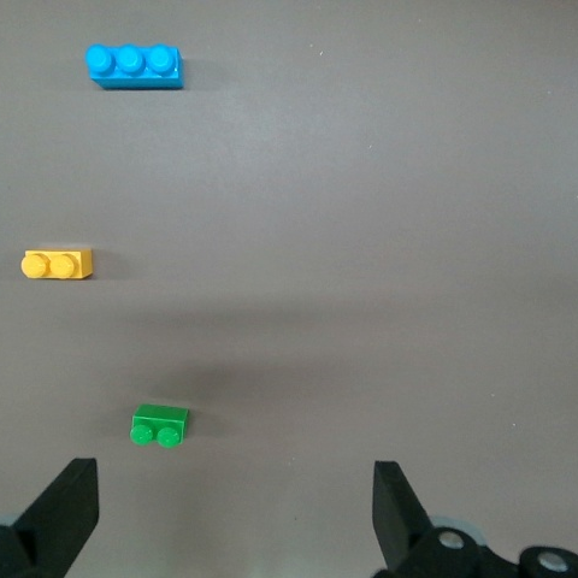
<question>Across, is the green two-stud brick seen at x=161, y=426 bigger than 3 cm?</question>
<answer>Yes</answer>
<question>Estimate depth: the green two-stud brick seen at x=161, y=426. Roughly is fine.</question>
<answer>The depth of the green two-stud brick seen at x=161, y=426 is 56 cm.</answer>
